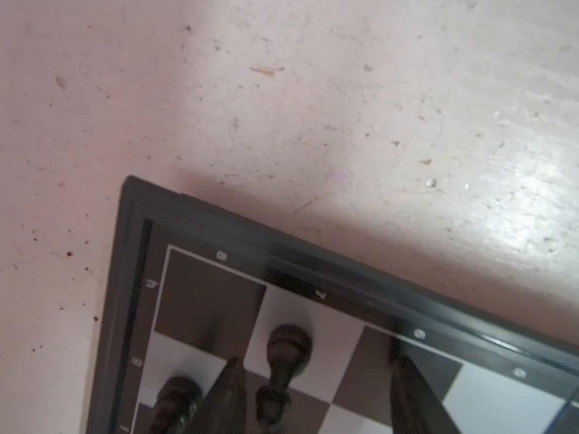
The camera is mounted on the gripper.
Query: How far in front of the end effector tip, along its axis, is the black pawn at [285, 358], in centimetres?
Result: Roughly 0.6 cm.
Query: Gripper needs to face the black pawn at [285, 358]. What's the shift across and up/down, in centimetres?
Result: Shift 0.7 cm left and 0.3 cm up.
